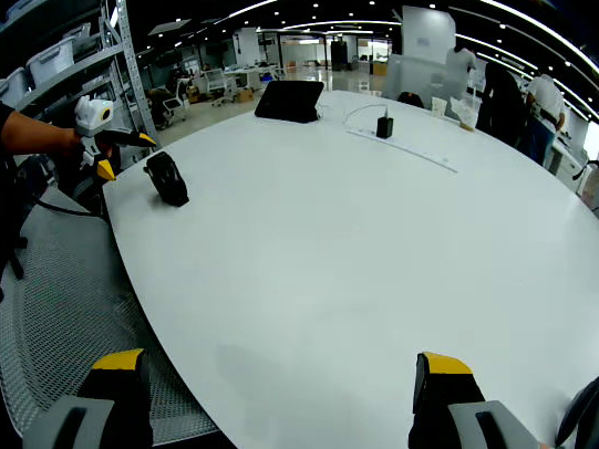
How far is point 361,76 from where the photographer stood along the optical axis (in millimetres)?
4576

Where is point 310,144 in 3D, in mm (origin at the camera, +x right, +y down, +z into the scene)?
(27, -183, 512)

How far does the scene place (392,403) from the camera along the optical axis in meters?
0.15

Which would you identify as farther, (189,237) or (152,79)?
(152,79)

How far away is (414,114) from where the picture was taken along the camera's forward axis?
0.73m

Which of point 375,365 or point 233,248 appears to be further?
point 233,248

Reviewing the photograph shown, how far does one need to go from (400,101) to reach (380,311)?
112.2cm

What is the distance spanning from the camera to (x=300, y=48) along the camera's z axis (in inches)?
179.21

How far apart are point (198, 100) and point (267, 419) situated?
5003 millimetres

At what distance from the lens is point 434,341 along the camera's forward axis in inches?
7.31

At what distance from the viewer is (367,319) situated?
212 mm

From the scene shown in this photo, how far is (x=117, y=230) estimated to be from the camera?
0.34 metres

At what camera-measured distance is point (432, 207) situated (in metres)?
0.33

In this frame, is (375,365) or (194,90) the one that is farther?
(194,90)

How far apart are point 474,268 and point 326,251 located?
20.6cm

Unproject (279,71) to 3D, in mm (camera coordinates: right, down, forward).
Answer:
(-372, -3398, 4368)

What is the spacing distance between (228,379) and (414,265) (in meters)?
0.24

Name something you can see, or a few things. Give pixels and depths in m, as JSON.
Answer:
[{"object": "tape measure", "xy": [166, 178], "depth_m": 0.359}]
